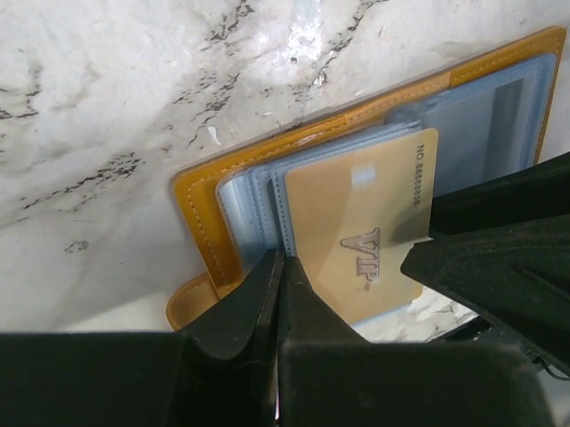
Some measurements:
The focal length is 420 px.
- 3D distance between point (99, 237) and point (323, 228): 2.8 inches
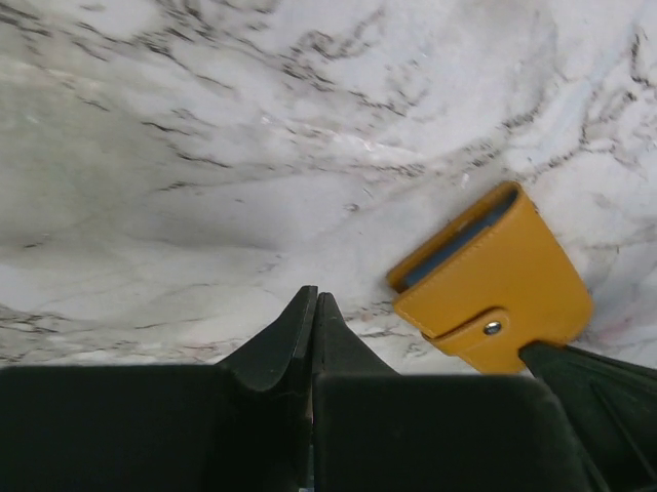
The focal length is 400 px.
- 3D distance between point (431, 139) and point (229, 237): 3.4 inches
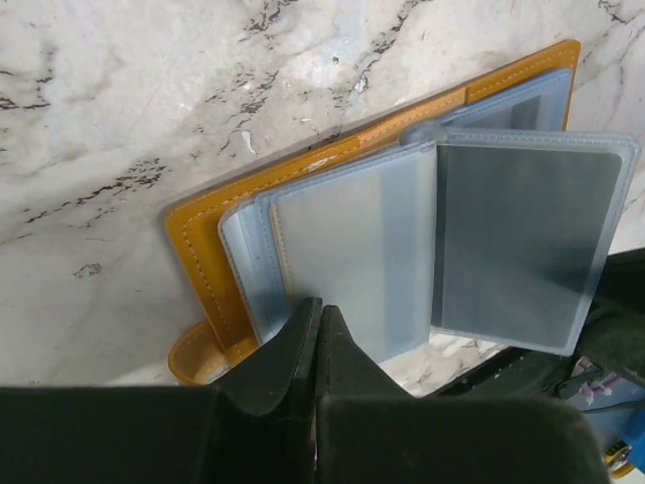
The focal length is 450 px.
- 3D distance between point (268, 372) and point (17, 233): 2.5 inches
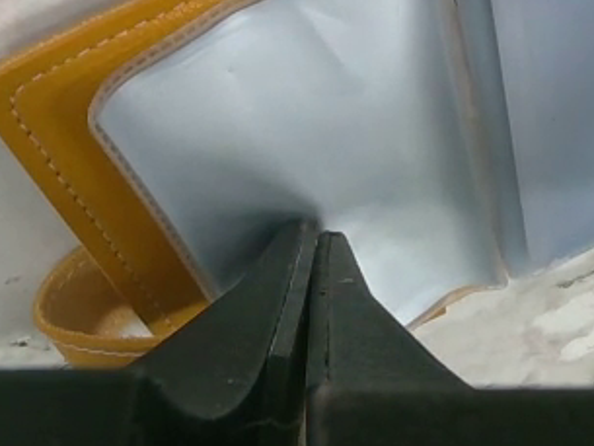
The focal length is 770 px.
- 3D distance between point (2, 283) and point (439, 261): 3.4 inches
